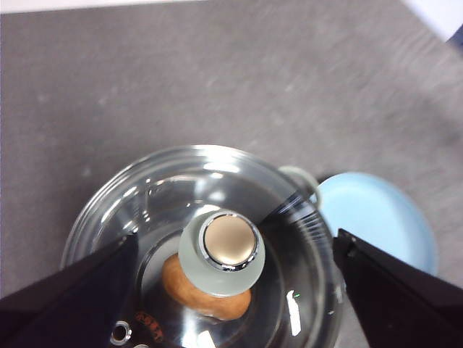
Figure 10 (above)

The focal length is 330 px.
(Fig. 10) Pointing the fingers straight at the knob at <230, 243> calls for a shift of 0.005 m left and 0.063 m down.
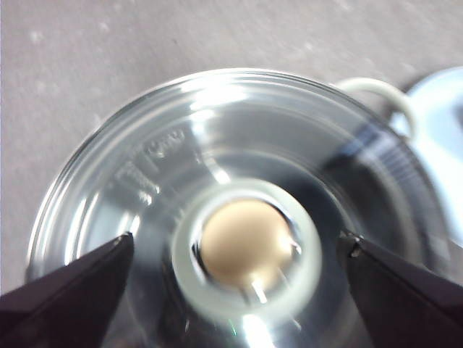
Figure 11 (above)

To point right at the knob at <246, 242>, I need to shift 0.004 m right and 0.007 m down.
